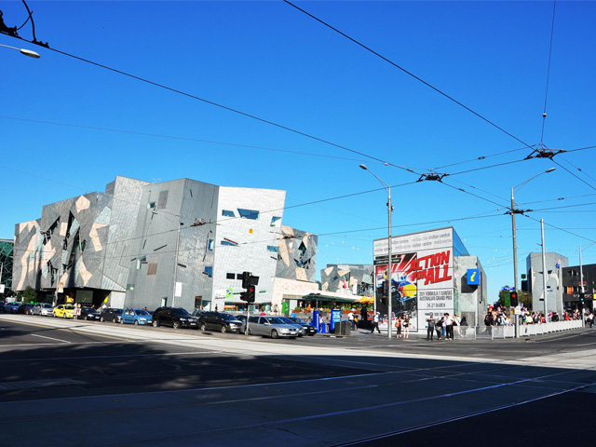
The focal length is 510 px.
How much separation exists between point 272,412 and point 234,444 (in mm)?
2098

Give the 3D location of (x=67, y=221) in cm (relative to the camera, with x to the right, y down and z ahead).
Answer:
(-3503, -35, 7694)

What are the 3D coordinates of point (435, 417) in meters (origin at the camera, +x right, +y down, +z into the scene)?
(2.14, 3.02, 7.88)

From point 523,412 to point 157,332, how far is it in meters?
25.8

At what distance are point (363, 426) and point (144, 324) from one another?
36.4 meters

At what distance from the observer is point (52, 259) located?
257ft

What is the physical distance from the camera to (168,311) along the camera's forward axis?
124 feet

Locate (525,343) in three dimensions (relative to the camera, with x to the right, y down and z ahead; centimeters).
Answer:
(1377, 724, 3061)

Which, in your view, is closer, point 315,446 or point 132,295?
point 315,446

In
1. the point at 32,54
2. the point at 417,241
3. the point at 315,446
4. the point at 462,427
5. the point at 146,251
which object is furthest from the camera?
the point at 146,251

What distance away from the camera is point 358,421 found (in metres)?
7.53

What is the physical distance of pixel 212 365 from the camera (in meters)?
14.4

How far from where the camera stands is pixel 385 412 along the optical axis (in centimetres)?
827

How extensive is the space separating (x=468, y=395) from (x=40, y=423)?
7.64 meters

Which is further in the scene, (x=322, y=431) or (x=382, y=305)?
(x=382, y=305)

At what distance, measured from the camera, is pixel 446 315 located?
114 feet

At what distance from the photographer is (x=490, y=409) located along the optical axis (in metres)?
8.59

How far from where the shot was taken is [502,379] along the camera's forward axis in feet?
41.3

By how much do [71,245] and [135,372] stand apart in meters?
68.7

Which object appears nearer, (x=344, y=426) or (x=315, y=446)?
(x=315, y=446)

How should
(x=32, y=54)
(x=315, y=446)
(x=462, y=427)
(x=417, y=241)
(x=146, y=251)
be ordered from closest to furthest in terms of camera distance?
(x=315, y=446) < (x=462, y=427) < (x=32, y=54) < (x=417, y=241) < (x=146, y=251)

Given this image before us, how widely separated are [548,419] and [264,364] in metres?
8.81

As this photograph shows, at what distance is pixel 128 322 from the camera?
1634 inches
